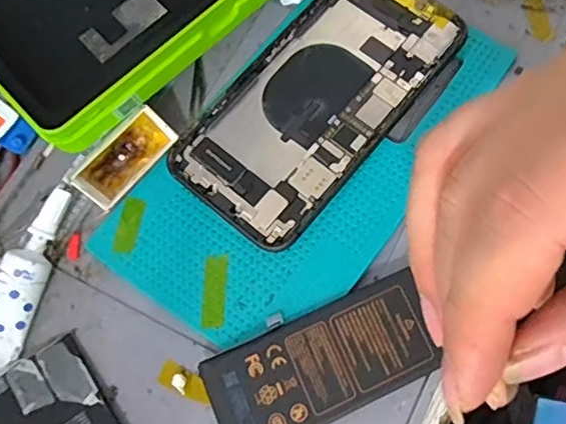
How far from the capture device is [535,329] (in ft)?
0.43

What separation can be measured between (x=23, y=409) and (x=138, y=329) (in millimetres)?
52

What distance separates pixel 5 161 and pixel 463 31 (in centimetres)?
23.4

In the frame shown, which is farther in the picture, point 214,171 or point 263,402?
point 214,171

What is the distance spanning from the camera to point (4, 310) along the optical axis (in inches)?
10.30

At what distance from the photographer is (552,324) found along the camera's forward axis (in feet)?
0.42

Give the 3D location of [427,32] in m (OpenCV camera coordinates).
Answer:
(0.072, -0.089, 0.266)

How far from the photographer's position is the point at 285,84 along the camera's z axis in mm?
277

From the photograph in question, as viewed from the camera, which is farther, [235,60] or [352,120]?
[235,60]

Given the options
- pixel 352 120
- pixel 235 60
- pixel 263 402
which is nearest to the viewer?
pixel 263 402

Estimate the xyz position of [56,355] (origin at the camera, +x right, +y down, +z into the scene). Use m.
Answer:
(-0.096, 0.062, 0.259)

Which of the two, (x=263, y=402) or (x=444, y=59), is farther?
(x=444, y=59)

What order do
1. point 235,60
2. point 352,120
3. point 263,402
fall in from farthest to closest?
point 235,60 > point 352,120 > point 263,402

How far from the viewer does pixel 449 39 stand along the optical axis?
0.870 feet

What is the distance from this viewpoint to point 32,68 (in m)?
0.27

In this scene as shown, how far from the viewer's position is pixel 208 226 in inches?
10.41

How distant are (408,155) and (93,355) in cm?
16.6

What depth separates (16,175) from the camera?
293mm

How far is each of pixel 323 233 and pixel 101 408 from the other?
11.8cm

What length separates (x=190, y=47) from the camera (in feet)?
0.88

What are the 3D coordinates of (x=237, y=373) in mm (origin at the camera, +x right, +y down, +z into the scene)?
(-18, 67, 239)

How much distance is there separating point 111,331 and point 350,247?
0.370ft

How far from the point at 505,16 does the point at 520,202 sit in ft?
0.70
